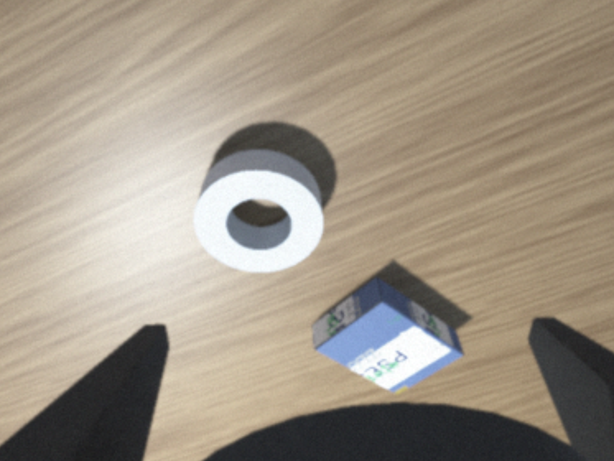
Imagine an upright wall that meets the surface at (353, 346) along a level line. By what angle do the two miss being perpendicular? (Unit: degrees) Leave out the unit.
0
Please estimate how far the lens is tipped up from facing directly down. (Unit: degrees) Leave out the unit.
39
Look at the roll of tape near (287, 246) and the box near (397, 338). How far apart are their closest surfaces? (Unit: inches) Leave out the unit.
2.1
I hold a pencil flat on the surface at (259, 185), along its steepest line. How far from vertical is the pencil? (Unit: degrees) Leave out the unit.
90
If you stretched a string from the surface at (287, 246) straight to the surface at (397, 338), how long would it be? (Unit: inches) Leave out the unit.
3.8
